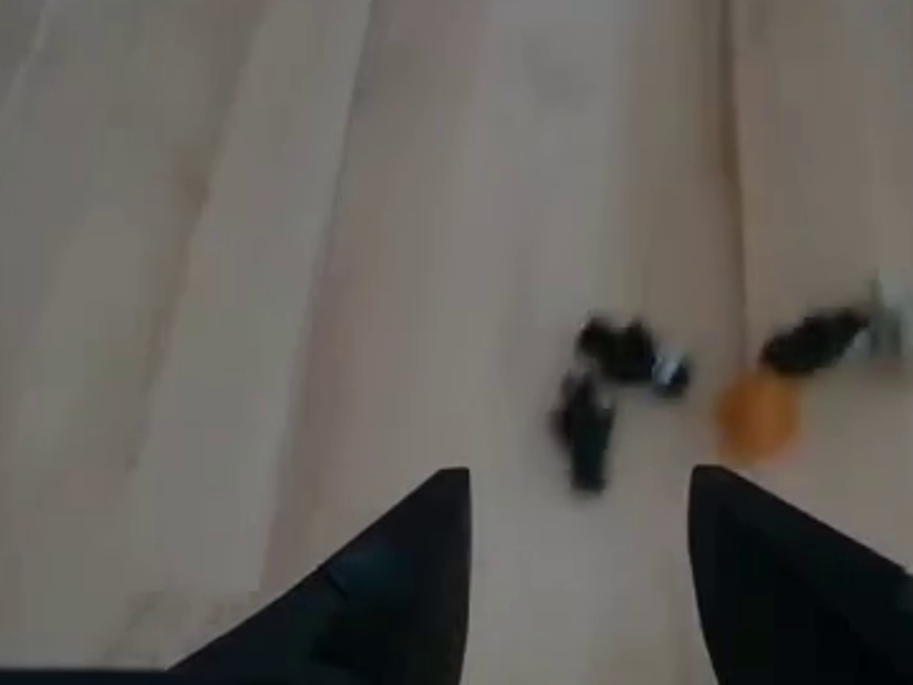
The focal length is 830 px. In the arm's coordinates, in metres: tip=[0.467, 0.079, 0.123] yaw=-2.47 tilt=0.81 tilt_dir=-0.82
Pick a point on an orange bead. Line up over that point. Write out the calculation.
Orange bead: at (764, 414)
Spot straight below the gripper: (573, 637)
Error right in the picture ≈ 0.055 m
Error up in the picture ≈ 0.057 m
Picture right, in the arm's axes = (cos(yaw), sin(yaw)) = (cos(-2.47), sin(-2.47)) = (-0.783, -0.622)
Picture up, in the arm's axes = (-sin(yaw), cos(yaw)) = (0.622, -0.783)
Move = error right * picture right + error up * picture up = 0.055 * (-0.783, -0.622) + 0.057 * (0.622, -0.783) = (-0.008, -0.079) m
New position = tip + move = (0.467, 0.079) + (-0.008, -0.079) = (0.459, 0.000) m
Distance to move = sqrt((-0.008)^2 + (-0.079)^2) = 0.079 m
Lined up before moving (within 0.02 m)? 0.079 >= 0.02, so no
